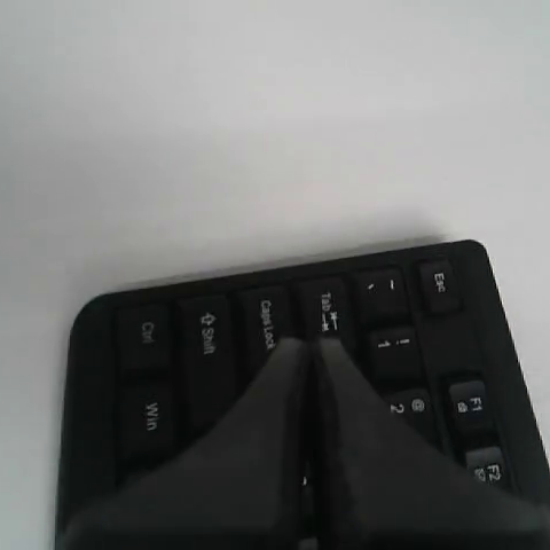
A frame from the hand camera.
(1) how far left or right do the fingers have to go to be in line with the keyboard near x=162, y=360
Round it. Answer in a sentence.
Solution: Relative to the jaws, the side-to-side position of the keyboard near x=162, y=360 is 0.04 m left.
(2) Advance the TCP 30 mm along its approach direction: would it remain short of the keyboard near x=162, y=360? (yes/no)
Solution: yes
